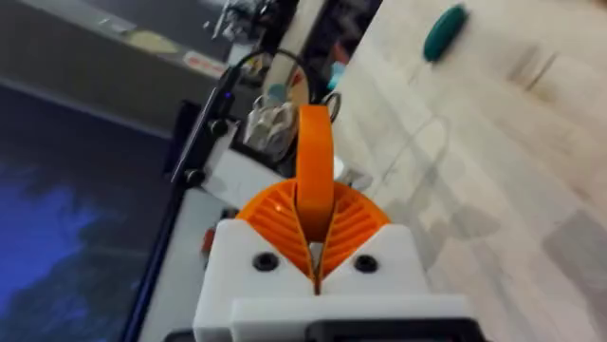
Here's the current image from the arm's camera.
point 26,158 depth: 235.7 centimeters
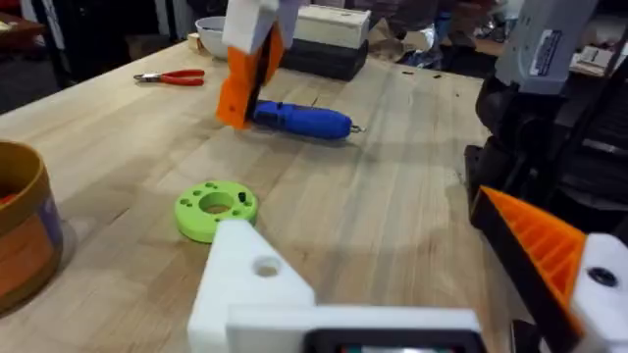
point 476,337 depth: 10.7 centimeters
